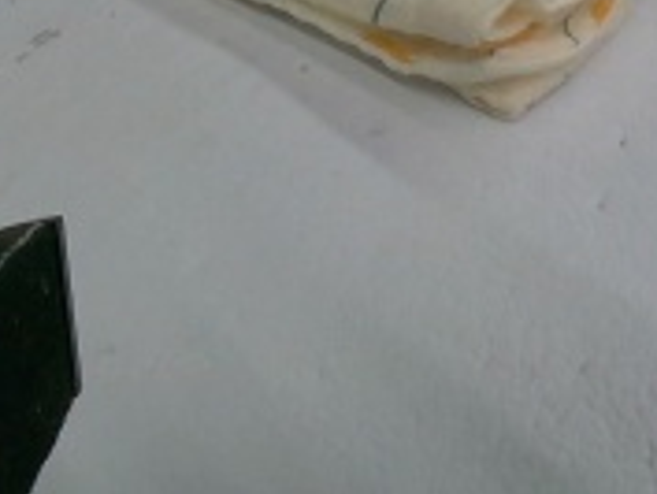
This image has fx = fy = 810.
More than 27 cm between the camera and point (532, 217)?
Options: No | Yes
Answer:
No
